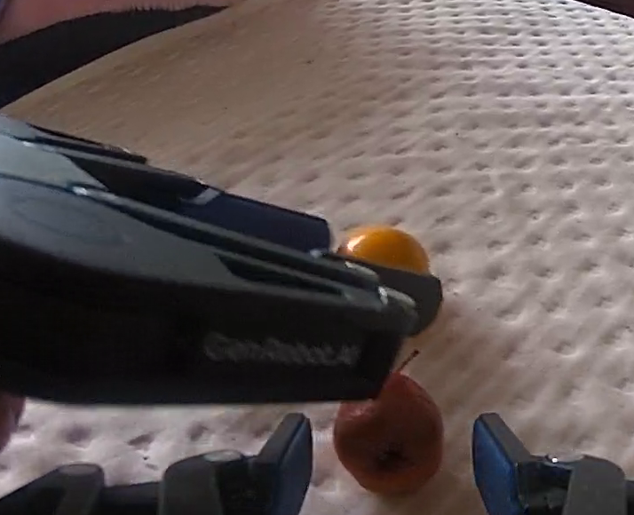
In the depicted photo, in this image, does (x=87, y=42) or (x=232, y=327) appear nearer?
(x=232, y=327)

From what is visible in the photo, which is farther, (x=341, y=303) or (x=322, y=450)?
(x=322, y=450)

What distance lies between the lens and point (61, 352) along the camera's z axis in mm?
80

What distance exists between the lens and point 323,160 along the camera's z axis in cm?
31.2

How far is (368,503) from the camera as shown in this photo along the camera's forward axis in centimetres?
17.3

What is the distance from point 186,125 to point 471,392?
0.708 feet

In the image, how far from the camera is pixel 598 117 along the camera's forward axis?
336mm

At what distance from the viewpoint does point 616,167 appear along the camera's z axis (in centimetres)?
29.6

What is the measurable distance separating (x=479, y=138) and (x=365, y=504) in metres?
0.206

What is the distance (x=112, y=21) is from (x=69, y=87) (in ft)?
0.181

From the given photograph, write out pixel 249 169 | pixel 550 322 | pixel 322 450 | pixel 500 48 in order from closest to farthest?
pixel 322 450 → pixel 550 322 → pixel 249 169 → pixel 500 48

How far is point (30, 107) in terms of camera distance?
38.1 cm

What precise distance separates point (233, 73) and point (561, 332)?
26.1 cm

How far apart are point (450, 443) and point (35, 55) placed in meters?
0.364

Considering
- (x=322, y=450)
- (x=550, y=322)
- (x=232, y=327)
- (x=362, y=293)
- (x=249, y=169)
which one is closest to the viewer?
(x=232, y=327)

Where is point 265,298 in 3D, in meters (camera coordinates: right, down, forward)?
(-0.008, 0.006, 0.098)

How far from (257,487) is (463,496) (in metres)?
0.099

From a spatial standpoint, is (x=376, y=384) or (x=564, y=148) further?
(x=564, y=148)

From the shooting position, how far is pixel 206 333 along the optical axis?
93mm

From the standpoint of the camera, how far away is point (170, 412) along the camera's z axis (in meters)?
0.202

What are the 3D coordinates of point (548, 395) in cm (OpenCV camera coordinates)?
(7.2, 4.4, 19.6)

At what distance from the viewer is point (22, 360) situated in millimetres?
79

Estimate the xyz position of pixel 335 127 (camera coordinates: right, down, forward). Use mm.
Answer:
(9, -67, 335)
